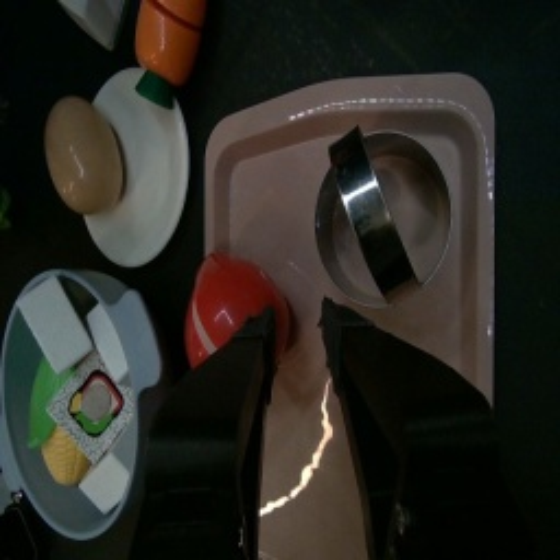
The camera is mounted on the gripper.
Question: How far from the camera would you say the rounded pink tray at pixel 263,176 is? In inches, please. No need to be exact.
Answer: about 8 inches

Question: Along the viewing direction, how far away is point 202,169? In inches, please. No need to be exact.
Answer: about 9 inches

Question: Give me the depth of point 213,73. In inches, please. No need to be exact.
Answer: about 9 inches

